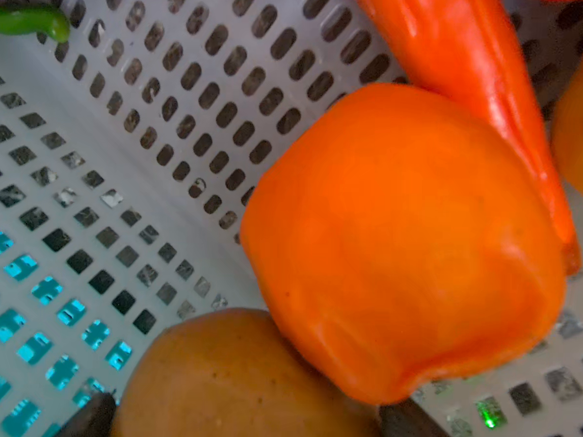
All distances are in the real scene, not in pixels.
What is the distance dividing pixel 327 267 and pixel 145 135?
0.343 feet

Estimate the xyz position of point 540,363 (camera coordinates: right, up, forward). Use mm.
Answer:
(78, -44, 117)

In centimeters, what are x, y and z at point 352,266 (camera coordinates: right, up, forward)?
(1.2, -0.9, 7.1)

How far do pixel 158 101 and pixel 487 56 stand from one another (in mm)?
110

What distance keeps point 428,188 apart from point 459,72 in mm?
39

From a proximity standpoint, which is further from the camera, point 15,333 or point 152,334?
point 152,334

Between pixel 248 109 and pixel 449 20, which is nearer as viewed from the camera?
pixel 449 20

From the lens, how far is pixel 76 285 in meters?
0.10

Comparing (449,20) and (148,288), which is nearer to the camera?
(449,20)

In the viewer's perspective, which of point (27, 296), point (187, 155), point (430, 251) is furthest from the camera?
point (187, 155)

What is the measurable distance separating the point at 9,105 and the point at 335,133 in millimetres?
130

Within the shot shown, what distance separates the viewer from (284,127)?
0.13 meters

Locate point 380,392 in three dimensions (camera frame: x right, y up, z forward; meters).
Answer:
(0.019, -0.037, 0.077)

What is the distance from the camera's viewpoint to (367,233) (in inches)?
2.73

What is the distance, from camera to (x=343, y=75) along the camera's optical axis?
0.12 meters

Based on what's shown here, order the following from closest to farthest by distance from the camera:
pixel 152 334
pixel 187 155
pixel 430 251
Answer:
pixel 430 251
pixel 152 334
pixel 187 155

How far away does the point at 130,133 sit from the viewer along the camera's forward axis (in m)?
0.14

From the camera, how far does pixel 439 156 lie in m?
0.07

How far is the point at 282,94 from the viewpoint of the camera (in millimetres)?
124

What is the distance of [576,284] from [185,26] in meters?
0.15

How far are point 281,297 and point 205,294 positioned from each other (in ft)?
0.23

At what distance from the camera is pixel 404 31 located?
0.09 metres

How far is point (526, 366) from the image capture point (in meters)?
0.12
